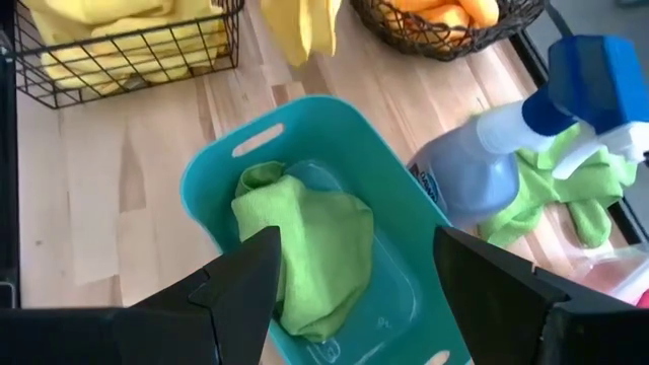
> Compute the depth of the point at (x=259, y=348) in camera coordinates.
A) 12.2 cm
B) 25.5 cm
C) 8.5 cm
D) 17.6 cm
C)
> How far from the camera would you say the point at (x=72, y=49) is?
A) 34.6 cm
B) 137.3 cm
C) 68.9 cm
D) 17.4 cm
A)
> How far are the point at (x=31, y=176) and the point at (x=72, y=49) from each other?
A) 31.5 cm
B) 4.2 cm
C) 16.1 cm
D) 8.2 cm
C)
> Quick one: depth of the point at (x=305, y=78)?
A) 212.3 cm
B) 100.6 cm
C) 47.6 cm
C)
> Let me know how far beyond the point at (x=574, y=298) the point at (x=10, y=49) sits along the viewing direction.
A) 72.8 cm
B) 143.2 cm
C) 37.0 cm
C)
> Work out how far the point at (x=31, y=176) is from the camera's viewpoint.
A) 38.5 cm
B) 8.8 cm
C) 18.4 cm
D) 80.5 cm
A)
